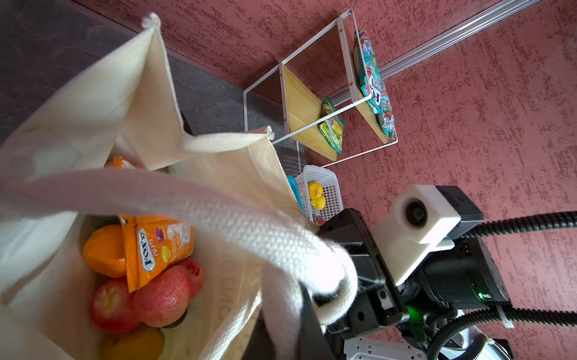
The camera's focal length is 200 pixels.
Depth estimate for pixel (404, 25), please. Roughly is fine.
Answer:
0.56 meters
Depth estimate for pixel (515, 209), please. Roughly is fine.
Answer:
0.57 meters
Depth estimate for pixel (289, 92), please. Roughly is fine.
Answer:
0.54 meters
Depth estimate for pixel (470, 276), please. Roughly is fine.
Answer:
0.19 meters
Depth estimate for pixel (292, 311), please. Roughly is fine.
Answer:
0.06 meters
